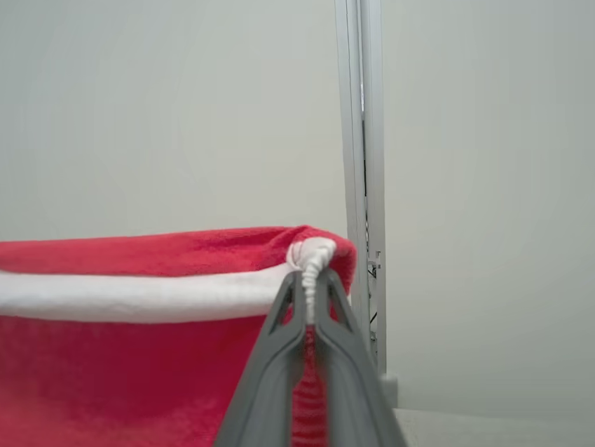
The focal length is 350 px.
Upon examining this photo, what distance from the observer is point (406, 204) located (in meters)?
0.621

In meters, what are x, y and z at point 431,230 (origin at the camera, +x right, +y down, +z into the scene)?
(0.240, 0.013, 0.613)

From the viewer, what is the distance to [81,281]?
5.30 inches

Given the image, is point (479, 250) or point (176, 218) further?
point (176, 218)

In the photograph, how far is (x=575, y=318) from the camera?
0.554 meters

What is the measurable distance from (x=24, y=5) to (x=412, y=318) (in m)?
1.031

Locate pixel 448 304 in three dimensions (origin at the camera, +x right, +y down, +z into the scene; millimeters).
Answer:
(277, 148, 618)

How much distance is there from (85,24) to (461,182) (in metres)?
0.790

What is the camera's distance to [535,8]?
52.3cm

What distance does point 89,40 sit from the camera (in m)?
0.724

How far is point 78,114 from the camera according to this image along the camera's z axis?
75.9cm

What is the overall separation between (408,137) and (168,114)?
0.464m

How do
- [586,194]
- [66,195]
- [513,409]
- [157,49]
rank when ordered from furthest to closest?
[66,195]
[157,49]
[513,409]
[586,194]

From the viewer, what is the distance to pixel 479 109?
566 millimetres

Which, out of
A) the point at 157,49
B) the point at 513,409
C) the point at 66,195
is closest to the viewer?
the point at 513,409

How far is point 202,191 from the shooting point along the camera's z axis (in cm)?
71.2

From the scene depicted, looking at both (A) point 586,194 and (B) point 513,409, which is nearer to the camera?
(A) point 586,194

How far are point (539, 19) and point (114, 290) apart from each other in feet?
2.218

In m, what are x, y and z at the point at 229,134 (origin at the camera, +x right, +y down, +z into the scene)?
(-0.131, -0.170, 0.681)

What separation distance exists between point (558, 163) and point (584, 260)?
166 mm

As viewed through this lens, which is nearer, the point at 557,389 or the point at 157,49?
the point at 557,389

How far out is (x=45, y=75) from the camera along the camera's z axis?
766 millimetres

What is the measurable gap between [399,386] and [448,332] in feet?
0.505
